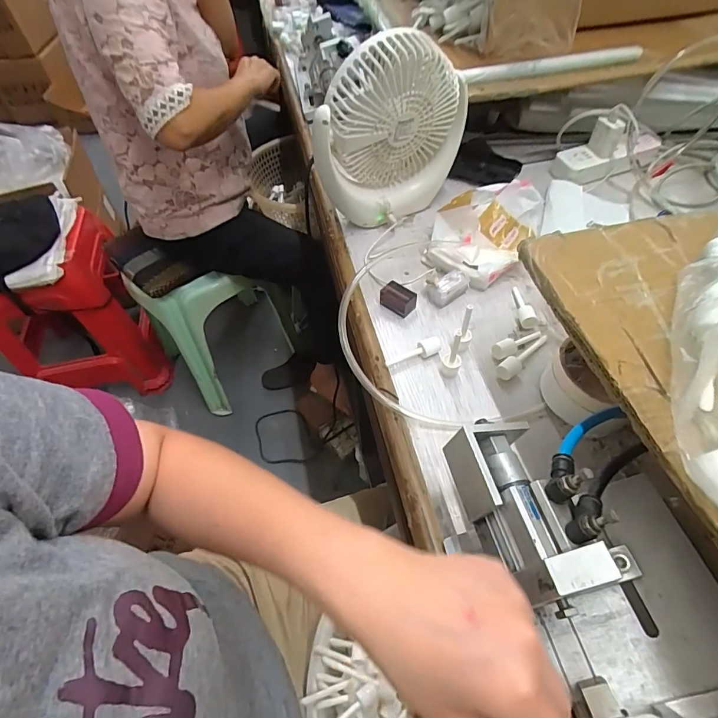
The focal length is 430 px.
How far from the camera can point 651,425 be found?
0.847ft

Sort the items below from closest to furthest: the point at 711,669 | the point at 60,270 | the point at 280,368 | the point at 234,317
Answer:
the point at 711,669 < the point at 60,270 < the point at 280,368 < the point at 234,317

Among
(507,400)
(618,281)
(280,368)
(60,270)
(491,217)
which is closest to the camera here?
(618,281)

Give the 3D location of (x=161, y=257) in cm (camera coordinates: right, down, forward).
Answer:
(-45.5, -23.2, 98.6)

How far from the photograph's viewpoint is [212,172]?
84.8cm

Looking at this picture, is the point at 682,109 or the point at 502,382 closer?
the point at 502,382

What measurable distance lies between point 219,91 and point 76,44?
0.685 feet

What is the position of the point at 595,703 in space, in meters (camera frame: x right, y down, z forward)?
(0.135, 0.196, 0.244)

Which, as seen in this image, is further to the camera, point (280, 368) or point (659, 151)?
point (280, 368)

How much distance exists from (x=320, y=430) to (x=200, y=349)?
380mm

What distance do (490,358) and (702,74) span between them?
1.888ft

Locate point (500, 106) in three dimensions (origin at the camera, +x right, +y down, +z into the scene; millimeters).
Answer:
(243, -432, 735)

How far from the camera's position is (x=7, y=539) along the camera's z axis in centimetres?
18.2

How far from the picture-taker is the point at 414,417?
0.424 metres

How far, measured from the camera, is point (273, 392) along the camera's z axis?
1.288m

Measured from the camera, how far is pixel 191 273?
0.969m

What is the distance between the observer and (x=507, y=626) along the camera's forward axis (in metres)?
0.197

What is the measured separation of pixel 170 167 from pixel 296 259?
11.30 inches

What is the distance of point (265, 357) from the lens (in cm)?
136.4

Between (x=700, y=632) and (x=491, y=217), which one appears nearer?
(x=700, y=632)

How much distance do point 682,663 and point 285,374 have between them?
1.132 metres

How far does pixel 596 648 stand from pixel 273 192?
108.5 cm

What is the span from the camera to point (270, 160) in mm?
1056
